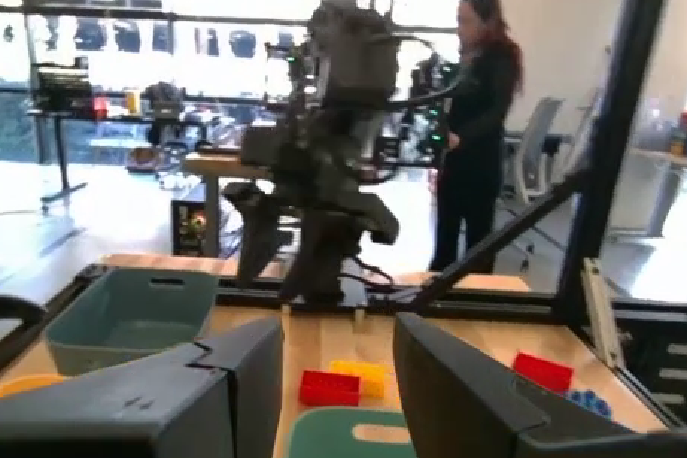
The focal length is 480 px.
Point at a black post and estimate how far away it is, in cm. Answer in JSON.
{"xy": [598, 194], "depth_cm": 64.3}
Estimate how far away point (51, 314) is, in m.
0.622
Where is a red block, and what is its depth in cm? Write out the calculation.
Position in the image: (327, 390)
Endpoints: (300, 387), (358, 387)
Apparent size = 358 − 300 = 58 px
Actual size ≈ 6.2 cm
Depth = focal length × actual size / apparent size = 480 × 6.2 / 58 = 51.3 cm
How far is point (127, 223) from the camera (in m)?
3.419
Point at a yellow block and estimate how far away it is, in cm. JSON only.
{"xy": [370, 372], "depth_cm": 54.9}
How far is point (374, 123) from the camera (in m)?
0.405
